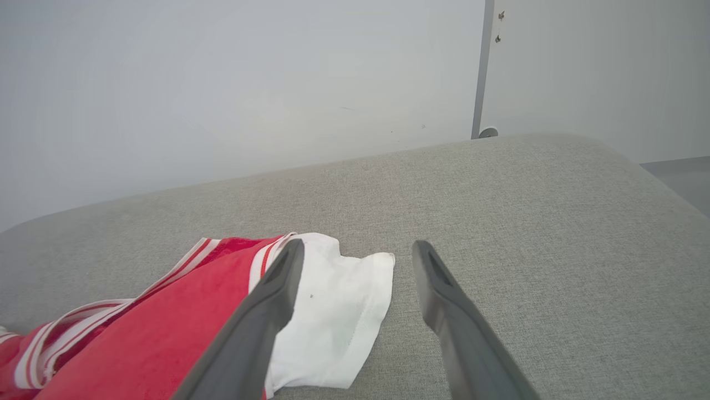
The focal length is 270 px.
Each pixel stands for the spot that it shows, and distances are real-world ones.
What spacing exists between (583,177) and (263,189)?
0.390 m

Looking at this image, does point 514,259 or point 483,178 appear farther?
point 483,178

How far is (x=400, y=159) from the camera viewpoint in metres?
0.390

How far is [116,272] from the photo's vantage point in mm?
301

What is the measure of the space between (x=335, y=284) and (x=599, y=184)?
0.300m

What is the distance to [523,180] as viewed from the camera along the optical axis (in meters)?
0.311

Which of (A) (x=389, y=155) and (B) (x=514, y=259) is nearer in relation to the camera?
(B) (x=514, y=259)

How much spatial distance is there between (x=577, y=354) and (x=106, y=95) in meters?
0.743

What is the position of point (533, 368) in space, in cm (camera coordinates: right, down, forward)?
(11.4, 10.8, 17.2)

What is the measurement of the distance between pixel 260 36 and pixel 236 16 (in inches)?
1.70

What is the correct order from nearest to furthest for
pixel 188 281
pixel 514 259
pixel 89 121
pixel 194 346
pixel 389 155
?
pixel 194 346
pixel 188 281
pixel 514 259
pixel 389 155
pixel 89 121

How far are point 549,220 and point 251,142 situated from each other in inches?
20.45

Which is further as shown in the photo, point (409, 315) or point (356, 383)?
point (409, 315)

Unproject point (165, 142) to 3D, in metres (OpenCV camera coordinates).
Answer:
(-0.388, -0.115, 0.564)

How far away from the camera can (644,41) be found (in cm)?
51.4

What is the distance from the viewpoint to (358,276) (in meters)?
0.220

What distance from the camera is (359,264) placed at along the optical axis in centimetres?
23.3

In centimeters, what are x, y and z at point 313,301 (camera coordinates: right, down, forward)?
(-3.0, 7.5, 20.4)

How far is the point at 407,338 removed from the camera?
0.199 meters

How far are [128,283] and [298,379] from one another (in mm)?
226

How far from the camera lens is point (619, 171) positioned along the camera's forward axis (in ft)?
1.006

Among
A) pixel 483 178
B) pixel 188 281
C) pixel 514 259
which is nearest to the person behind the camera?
pixel 188 281

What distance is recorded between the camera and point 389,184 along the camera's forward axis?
339 millimetres
